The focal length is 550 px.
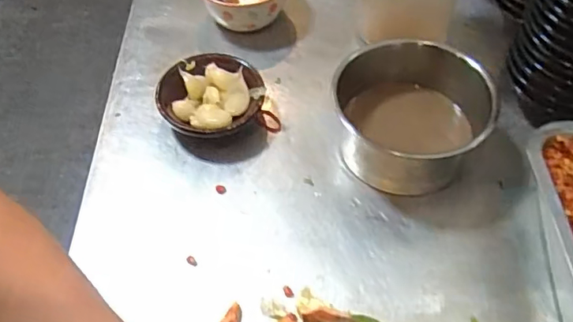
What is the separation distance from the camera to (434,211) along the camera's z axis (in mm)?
564

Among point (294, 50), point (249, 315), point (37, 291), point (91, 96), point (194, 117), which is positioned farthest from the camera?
point (91, 96)

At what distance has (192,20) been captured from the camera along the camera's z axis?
0.734 m

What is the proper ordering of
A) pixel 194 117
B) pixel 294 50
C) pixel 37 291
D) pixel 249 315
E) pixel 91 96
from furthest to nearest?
1. pixel 91 96
2. pixel 294 50
3. pixel 194 117
4. pixel 249 315
5. pixel 37 291

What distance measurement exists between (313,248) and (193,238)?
11.9cm

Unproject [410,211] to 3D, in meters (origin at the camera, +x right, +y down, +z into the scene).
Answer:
(0.123, 0.051, 0.564)

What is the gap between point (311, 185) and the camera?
0.583m

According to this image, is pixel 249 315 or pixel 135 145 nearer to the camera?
pixel 249 315

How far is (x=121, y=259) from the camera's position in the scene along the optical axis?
0.543 metres

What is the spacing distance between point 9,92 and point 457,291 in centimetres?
173.2

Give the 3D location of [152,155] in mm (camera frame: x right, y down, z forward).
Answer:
(-151, -6, 604)

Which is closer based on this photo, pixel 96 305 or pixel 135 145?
pixel 96 305

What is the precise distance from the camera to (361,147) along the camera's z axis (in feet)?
1.856

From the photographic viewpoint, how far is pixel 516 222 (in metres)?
0.547

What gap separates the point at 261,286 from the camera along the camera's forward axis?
0.509 meters

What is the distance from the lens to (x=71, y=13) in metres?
2.024

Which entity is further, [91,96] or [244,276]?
[91,96]

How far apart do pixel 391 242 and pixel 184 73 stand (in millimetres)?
299

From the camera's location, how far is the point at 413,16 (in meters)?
0.768

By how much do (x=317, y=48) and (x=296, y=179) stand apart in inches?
7.76

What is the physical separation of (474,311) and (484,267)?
1.87 inches

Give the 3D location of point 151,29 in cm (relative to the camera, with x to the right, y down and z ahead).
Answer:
(-18.5, -18.0, 73.2)

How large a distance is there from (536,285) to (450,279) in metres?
0.075
